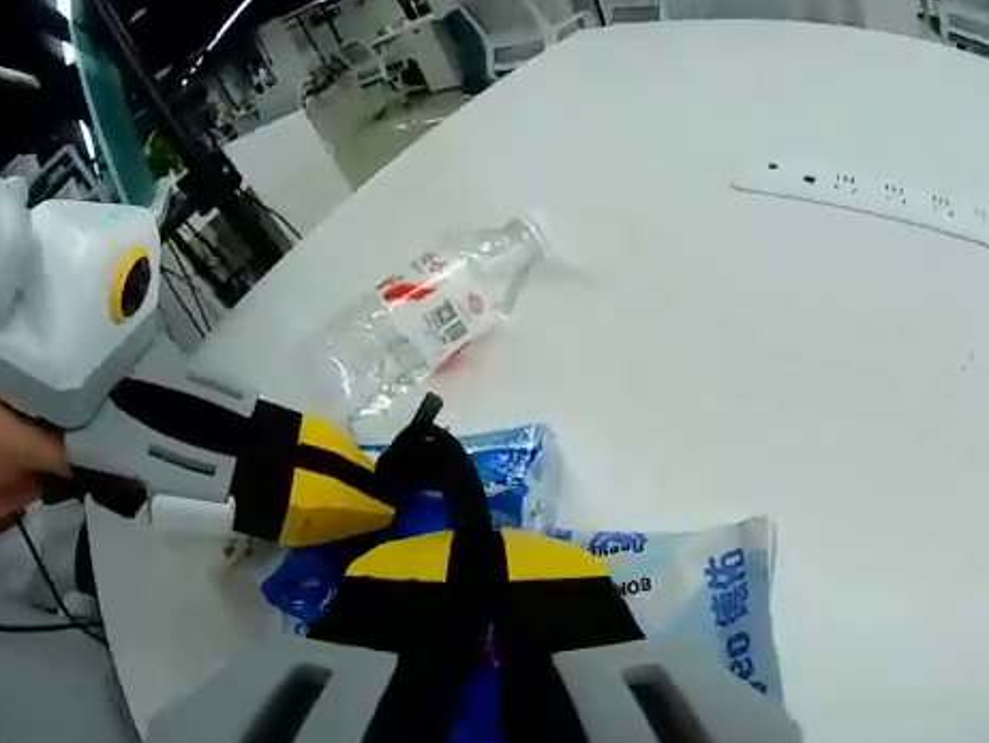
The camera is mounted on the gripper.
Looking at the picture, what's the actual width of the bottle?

6 cm

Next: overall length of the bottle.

16 cm

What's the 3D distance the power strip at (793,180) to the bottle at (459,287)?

26 cm

